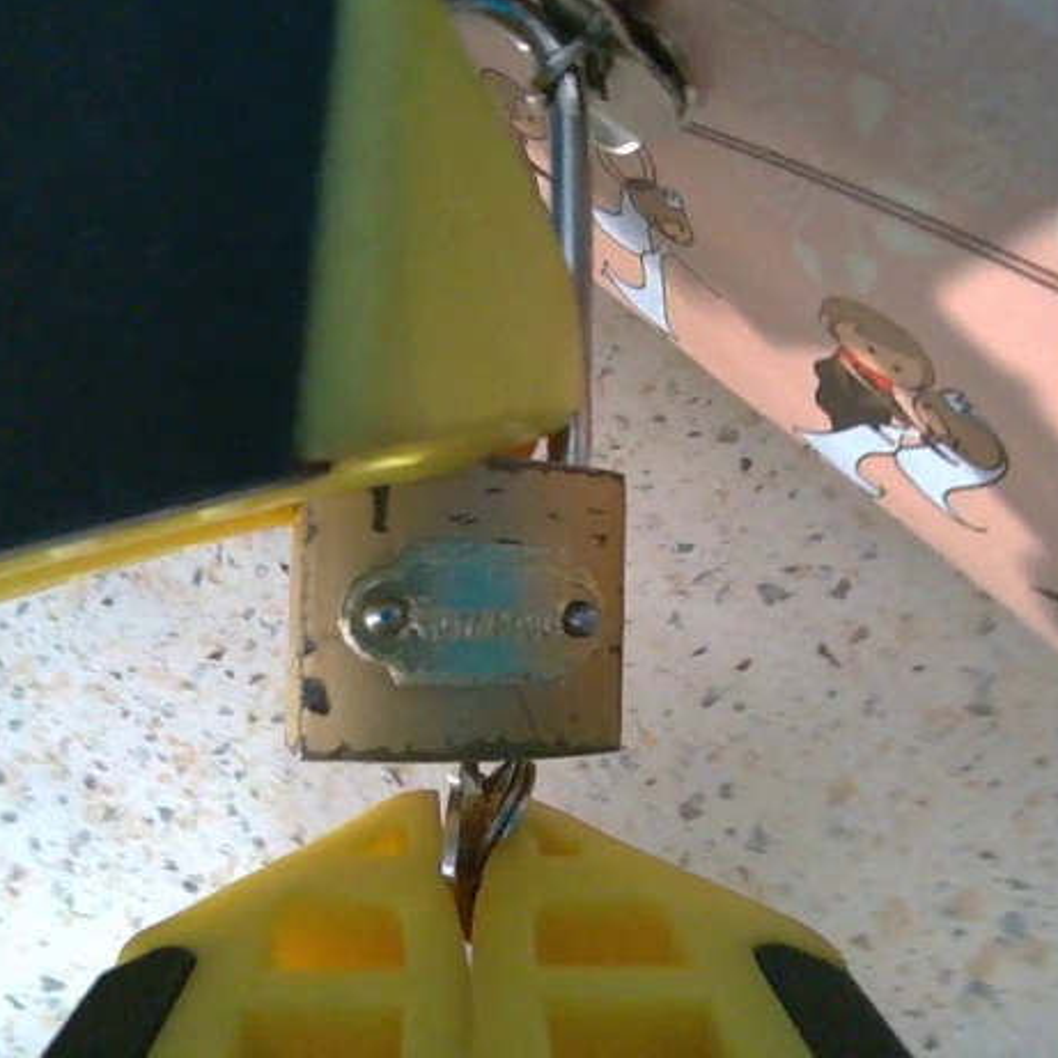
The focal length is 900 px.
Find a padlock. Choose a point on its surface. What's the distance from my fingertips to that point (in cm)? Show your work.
Where the fingertips would meet: at (471, 850), depth ≈ 9.3 cm
Padlock: at (457, 600), depth ≈ 7.4 cm
Ahead = object depth - fingertip depth = 7.4 - 9.3 = -1.9 cm
Right of the fingertips ≈ -0.1 cm
Down from the fingertips ≈ -2.8 cm
Distance = √(ahead² + right² + down²) = √((-1.9)² + (-0.1)² + (-2.8)²) = 3.4 cm
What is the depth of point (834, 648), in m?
0.132
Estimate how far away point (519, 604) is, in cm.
7.6
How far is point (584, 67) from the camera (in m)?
0.088
